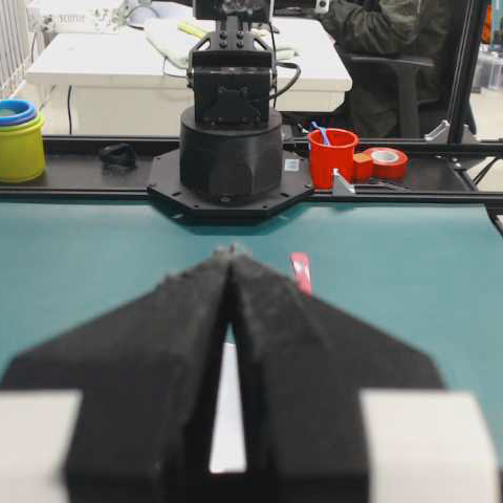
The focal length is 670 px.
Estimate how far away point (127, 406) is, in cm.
6.1
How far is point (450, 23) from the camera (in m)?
1.68
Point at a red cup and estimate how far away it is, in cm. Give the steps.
Location: (332, 157)
Edge pixels: (309, 159), (352, 159)
Size in pixels = 352 − 309 = 43 px
True size ≈ 5.4 cm
Distance from the camera = focal length × true size ÷ size in pixels = 670 × 5.4 ÷ 43 = 84.1 cm
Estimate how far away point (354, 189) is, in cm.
83.9
